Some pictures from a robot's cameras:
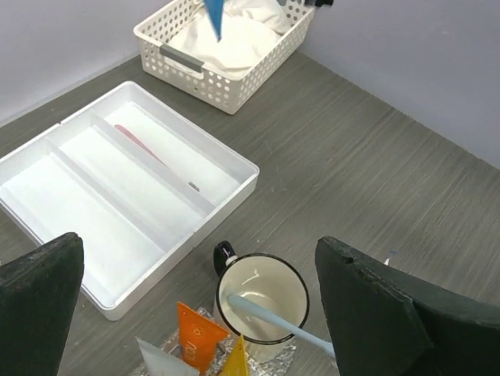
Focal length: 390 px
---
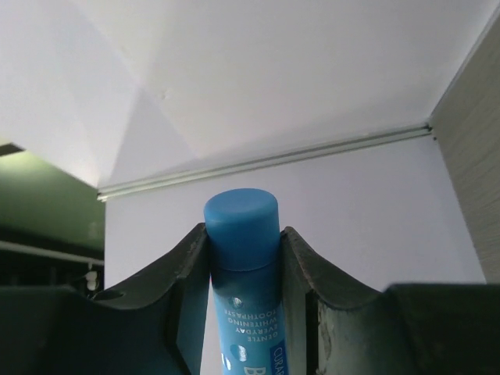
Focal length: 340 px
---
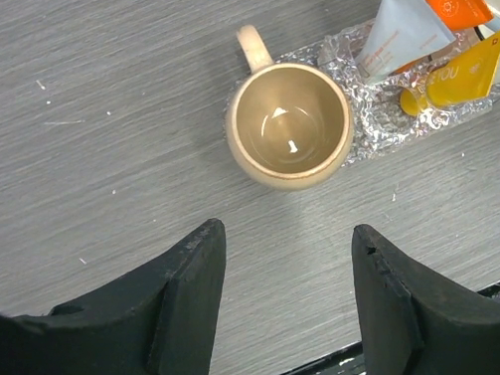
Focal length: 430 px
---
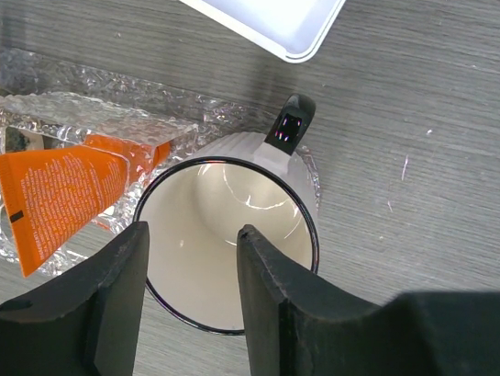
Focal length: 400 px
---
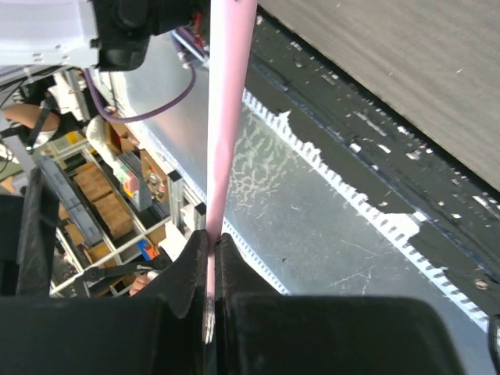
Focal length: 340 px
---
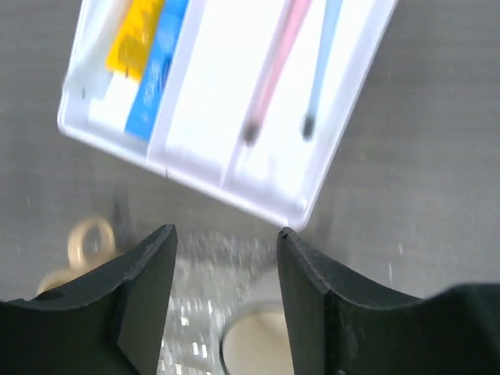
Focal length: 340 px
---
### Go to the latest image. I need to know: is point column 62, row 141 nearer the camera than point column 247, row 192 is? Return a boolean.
False

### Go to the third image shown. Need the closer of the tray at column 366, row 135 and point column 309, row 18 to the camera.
The closer one is the tray at column 366, row 135.

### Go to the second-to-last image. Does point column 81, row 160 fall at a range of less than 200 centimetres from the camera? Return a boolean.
False

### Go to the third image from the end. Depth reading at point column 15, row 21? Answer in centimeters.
27.0 centimetres.

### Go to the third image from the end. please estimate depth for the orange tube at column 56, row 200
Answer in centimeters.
15.3 centimetres from the camera.

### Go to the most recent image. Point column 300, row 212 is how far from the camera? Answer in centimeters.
Roughly 31.3 centimetres from the viewpoint.

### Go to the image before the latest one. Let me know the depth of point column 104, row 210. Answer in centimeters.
Roughly 373.5 centimetres.

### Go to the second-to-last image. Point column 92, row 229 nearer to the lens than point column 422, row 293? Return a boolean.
False

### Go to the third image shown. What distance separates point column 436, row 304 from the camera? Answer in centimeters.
It's 7.2 centimetres away.

